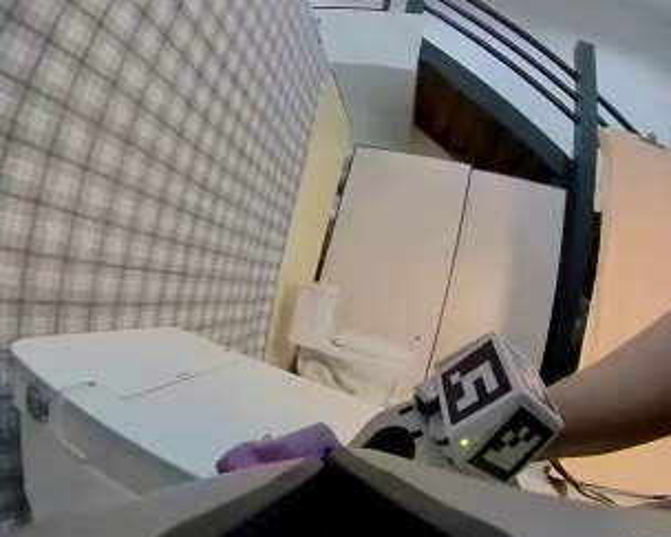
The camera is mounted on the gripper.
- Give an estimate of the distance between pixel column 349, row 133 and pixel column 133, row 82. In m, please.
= 1.96
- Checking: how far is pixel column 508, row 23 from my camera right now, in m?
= 2.51
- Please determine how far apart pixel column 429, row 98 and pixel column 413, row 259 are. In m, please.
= 1.89
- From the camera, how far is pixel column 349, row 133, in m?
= 2.35
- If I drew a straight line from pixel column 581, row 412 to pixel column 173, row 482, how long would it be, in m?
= 0.36
